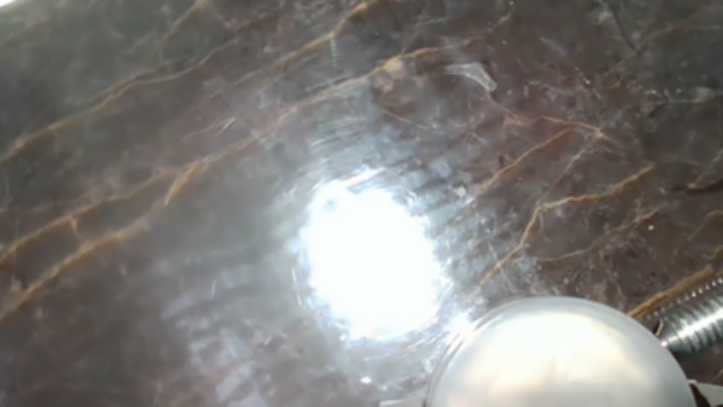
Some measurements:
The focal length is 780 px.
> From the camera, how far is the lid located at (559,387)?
It's roughly 188mm from the lens.
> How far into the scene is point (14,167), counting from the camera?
I'd estimate 294mm.
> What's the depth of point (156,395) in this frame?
Point (156,395) sits about 276mm away.
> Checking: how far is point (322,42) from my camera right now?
293mm from the camera.
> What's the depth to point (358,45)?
About 291mm.
